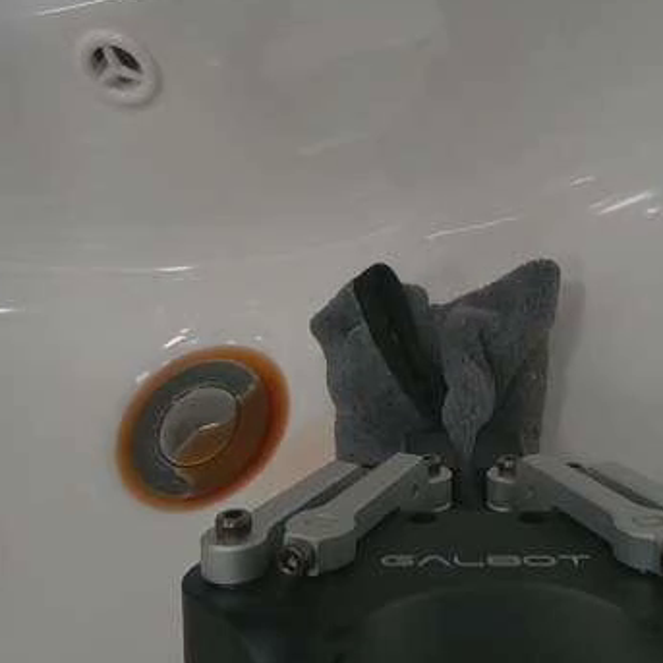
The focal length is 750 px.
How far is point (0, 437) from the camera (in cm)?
30.0
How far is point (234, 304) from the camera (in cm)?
30.1
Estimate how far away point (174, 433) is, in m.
0.291
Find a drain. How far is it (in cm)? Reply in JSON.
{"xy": [205, 422], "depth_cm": 29.0}
